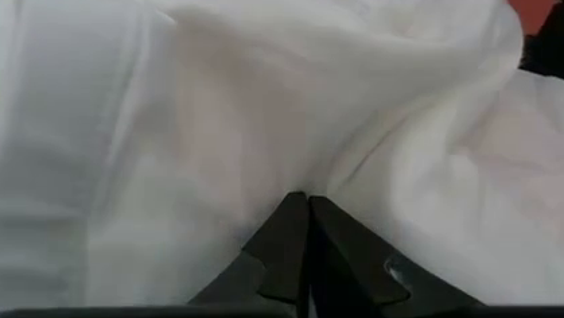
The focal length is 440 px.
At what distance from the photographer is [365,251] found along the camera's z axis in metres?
0.076

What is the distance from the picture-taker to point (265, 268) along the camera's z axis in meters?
0.069

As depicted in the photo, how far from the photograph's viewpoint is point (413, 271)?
0.226 feet

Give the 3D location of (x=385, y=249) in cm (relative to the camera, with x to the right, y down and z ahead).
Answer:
(1.8, 1.6, 7.7)

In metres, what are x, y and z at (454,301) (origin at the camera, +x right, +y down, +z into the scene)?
(0.023, 0.019, 0.060)

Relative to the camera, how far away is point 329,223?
8.9cm

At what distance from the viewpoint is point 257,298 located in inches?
2.40

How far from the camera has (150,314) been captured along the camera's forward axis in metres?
0.035

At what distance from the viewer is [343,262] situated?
0.242ft

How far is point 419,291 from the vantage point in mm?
63

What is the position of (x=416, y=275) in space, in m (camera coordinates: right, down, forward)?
(0.020, 0.018, 0.068)

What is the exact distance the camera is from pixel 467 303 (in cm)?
6.0
